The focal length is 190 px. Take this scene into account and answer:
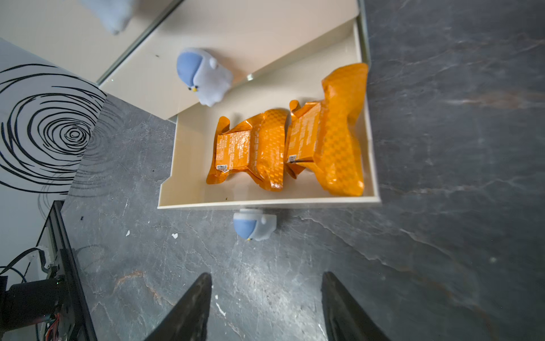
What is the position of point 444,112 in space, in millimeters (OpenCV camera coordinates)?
(108, -32, 116)

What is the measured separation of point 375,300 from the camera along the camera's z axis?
11.2 centimetres

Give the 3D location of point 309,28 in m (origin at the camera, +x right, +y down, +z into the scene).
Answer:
(0.023, -0.071, 0.103)

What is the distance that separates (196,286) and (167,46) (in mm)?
120

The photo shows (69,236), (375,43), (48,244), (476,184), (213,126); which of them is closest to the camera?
(476,184)

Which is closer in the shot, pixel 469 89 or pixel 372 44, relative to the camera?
pixel 469 89

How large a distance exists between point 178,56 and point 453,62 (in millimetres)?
167

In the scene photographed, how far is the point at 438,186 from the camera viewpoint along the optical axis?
11.0 centimetres

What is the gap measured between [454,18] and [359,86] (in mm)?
95

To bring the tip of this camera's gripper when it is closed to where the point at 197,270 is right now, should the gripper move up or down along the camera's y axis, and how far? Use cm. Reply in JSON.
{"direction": "down", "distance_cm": 4.6}

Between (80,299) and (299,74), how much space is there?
0.467 meters

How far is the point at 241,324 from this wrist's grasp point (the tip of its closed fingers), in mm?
94

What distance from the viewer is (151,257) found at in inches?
9.55

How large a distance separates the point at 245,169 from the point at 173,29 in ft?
0.332

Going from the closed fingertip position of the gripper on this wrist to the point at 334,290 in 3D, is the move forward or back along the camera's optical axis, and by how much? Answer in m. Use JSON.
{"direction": "back", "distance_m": 0.017}

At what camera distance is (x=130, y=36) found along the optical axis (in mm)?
108

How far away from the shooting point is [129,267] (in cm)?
26.4

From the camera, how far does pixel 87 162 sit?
1.529 feet

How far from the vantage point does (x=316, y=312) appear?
129 mm

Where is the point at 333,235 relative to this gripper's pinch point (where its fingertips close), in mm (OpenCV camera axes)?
(46, -8, 39)

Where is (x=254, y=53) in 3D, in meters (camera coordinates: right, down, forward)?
(-0.007, -0.066, 0.116)

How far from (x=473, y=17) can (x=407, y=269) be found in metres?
0.149

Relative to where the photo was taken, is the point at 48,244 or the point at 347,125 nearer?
the point at 347,125

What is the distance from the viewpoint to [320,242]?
0.138 m

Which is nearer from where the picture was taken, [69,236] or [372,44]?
[372,44]

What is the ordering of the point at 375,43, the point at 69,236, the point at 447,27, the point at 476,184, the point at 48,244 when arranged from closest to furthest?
1. the point at 476,184
2. the point at 447,27
3. the point at 375,43
4. the point at 69,236
5. the point at 48,244

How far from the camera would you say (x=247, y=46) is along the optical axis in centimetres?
11.2
